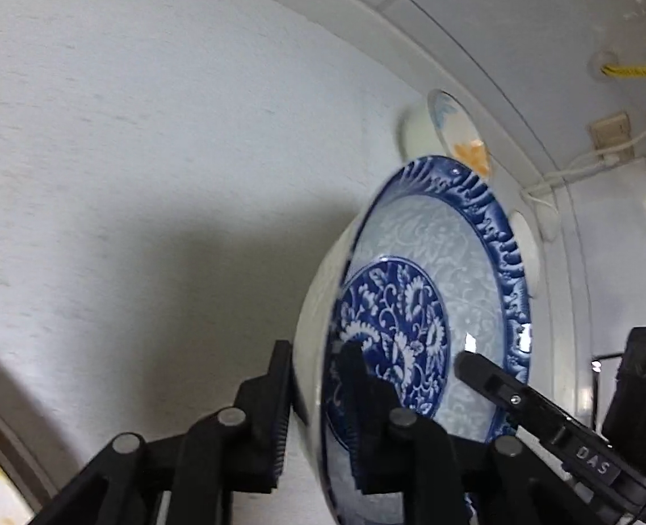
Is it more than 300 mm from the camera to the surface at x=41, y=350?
No.
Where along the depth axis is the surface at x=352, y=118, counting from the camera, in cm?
30.5 cm.
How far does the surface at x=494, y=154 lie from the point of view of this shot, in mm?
527 mm.
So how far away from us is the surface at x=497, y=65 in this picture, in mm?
359 mm.
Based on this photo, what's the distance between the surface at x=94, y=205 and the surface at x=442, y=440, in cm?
18.7 cm.
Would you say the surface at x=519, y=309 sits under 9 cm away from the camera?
No.
